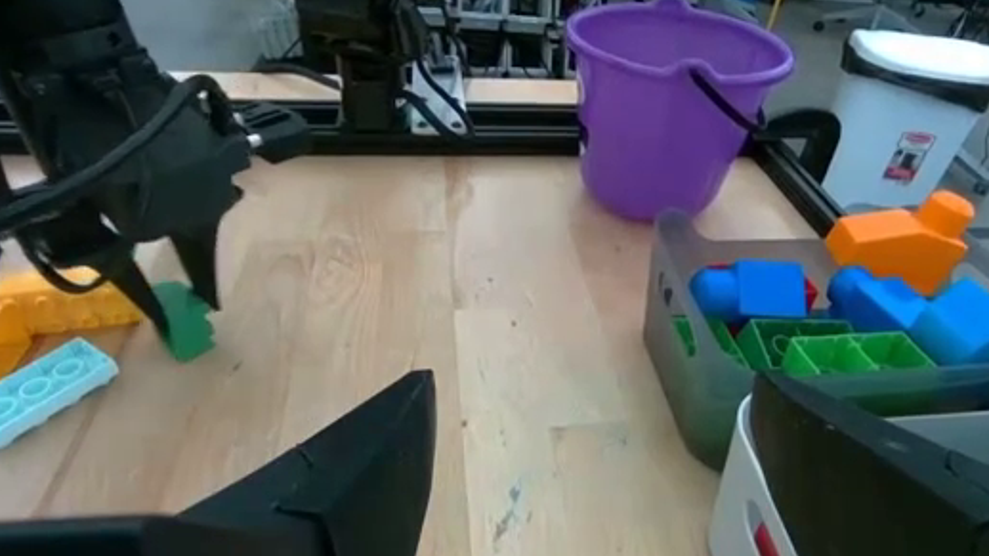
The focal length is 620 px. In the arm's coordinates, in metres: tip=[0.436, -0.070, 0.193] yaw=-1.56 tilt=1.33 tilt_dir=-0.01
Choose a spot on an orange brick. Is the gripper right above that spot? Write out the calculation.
Orange brick: pixel (12, 327)
Going straight down, the gripper lands: below the picture
Error right in the picture: about -0.283 m
Error up in the picture: about 0.181 m
Picture right, in the arm's axes = (cos(yaw), sin(yaw)) = (cos(-1.56), sin(-1.56)) = (0.011, -1.000)
Picture up, in the arm's axes = (-sin(yaw), cos(yaw)) = (1.000, 0.011)
Move = error right * picture right + error up * picture up = -0.283 * (0.011, -1.000) + 0.181 * (1.000, 0.011) = (0.178, 0.285) m
New position = tip + move = (0.436, -0.070) + (0.178, 0.285) = (0.614, 0.215) m
Length of the move = sqrt(0.178^2 + 0.285^2) = 0.336 m
Lined up (within 0.02 m)? 0.336 >= 0.02, so no
